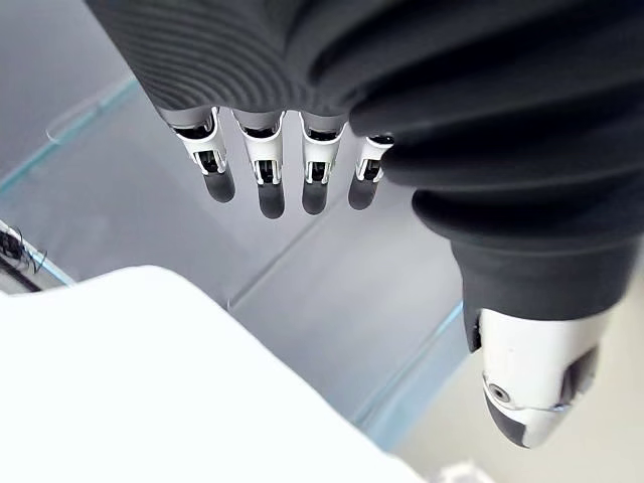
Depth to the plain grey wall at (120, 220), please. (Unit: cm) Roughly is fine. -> 74 centimeters
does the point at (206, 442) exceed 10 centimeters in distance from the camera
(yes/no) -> yes
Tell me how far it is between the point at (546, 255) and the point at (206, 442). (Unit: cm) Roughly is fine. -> 26 centimeters
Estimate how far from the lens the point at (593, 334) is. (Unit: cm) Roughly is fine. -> 14 centimeters
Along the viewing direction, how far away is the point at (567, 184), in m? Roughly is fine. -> 0.07 meters
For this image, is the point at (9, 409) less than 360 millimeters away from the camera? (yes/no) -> yes
